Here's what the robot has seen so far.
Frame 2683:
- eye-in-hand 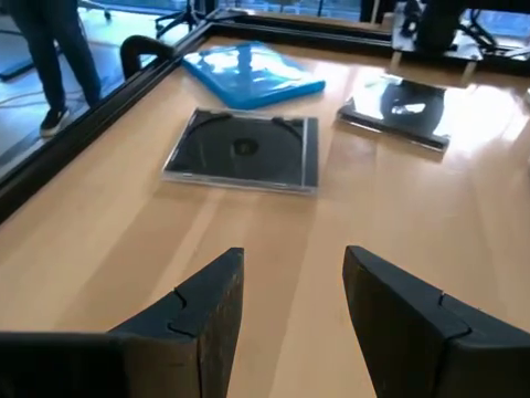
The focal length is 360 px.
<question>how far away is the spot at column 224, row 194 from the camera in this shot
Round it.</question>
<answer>32 cm.</answer>
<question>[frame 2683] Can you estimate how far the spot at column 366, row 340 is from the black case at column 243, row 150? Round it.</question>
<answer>30 cm.</answer>
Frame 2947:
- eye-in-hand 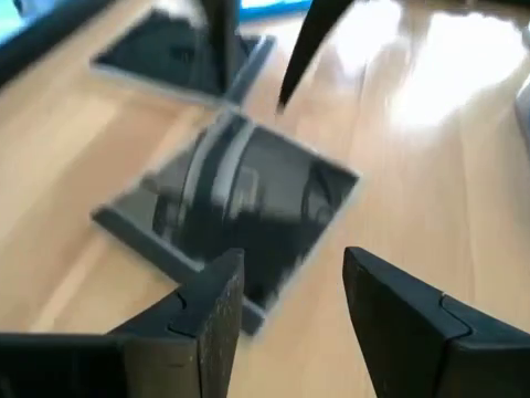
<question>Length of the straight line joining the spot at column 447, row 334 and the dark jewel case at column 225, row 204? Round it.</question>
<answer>20 cm.</answer>
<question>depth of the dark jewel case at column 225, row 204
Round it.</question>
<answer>25 cm.</answer>
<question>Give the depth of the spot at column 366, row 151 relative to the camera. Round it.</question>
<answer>30 cm.</answer>
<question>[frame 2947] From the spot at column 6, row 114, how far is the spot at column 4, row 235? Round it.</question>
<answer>11 cm.</answer>
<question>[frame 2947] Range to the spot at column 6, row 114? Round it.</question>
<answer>27 cm.</answer>
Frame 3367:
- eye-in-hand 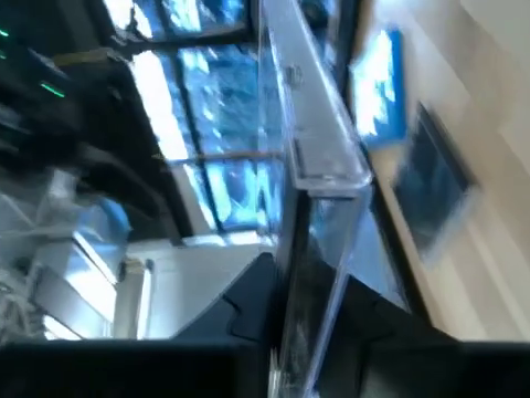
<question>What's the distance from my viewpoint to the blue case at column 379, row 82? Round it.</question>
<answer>50 cm.</answer>
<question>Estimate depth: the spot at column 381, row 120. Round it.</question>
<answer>51 cm.</answer>
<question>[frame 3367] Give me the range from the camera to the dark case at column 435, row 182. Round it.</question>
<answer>39 cm.</answer>
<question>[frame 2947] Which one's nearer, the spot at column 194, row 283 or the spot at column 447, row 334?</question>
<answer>The spot at column 447, row 334.</answer>
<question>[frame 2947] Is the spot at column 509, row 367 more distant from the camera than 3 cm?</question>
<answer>Yes.</answer>
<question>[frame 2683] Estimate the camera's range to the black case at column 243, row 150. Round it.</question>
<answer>37 cm.</answer>
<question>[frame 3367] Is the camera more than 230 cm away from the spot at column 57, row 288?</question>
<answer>Yes.</answer>
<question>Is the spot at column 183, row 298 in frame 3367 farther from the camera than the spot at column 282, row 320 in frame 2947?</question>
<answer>Yes.</answer>
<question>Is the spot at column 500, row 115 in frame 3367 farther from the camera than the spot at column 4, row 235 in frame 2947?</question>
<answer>Yes.</answer>
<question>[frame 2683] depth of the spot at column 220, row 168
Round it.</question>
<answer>34 cm.</answer>
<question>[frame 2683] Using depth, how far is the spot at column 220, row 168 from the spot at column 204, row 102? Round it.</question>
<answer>14 cm.</answer>
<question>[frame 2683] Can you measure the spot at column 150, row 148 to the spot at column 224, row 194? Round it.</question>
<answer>11 cm.</answer>
